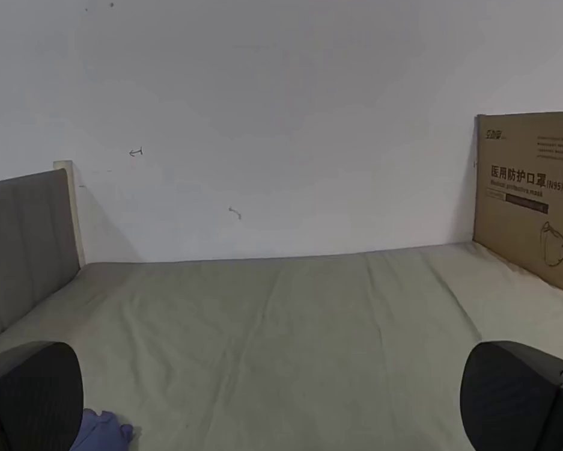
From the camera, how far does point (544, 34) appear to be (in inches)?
40.57

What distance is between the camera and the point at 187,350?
65.1cm

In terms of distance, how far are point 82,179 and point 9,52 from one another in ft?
2.021

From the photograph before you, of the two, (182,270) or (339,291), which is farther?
(182,270)

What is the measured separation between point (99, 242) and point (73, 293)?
298 mm

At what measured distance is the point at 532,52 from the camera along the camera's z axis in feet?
3.448

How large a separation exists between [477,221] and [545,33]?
90.0 cm

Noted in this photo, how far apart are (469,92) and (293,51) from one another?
685 mm

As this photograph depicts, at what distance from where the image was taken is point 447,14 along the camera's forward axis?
101.6 centimetres

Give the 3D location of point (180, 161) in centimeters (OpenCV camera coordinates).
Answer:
(-33.7, -21.0, 109.2)

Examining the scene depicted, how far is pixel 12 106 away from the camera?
0.978 metres

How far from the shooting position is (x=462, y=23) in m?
1.025

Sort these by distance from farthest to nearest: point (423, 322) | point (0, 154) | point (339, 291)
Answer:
1. point (0, 154)
2. point (339, 291)
3. point (423, 322)

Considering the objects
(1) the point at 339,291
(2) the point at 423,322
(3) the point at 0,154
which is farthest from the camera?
(3) the point at 0,154

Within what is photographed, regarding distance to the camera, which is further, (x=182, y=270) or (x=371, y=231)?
(x=371, y=231)

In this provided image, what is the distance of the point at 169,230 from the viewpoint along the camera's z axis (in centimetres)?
114.6

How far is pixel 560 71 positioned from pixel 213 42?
1.470 meters

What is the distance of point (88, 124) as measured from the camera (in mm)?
1030

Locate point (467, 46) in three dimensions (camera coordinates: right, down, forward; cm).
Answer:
(71.4, -65.5, 105.1)

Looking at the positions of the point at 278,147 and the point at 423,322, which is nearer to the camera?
the point at 423,322

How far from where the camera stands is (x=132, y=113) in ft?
3.401

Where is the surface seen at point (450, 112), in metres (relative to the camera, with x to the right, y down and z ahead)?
(0.631, -0.404, 1.118)

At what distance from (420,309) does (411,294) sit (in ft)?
0.275
